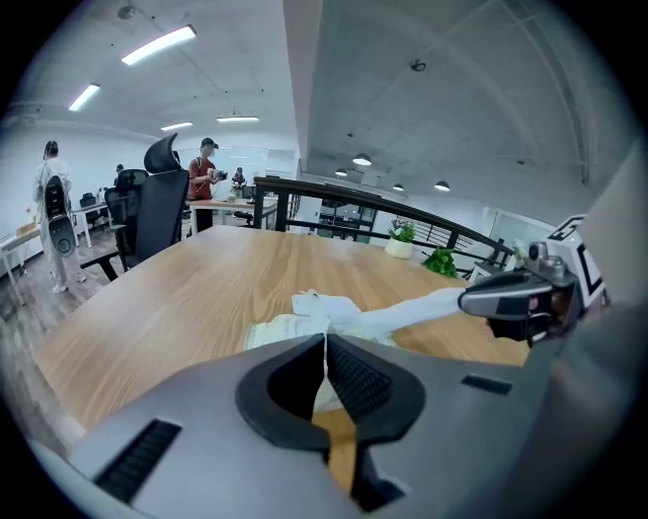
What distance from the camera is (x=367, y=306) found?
30.7cm

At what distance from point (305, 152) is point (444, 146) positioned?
13.328 feet

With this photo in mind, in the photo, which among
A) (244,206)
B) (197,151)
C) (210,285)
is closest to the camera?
(210,285)

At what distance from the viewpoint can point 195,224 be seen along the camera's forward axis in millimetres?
1519

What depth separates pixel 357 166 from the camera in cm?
562.8

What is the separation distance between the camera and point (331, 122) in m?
3.365

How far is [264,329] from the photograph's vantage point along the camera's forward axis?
16.4 cm

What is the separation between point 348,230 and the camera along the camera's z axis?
100.3 cm

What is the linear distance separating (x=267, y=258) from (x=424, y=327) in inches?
16.90

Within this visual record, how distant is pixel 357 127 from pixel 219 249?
4970 mm

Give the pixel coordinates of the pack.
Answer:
(278,329)

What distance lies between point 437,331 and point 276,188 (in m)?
0.918

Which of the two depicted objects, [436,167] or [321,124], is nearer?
[321,124]

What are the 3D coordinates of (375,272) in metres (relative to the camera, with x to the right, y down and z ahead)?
(0.168, 0.041, 0.482)

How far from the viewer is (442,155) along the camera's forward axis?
3.551 metres

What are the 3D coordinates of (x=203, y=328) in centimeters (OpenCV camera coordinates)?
(-17.8, 10.2, 18.0)

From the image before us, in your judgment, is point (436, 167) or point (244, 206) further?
point (436, 167)

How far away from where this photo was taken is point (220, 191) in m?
3.722
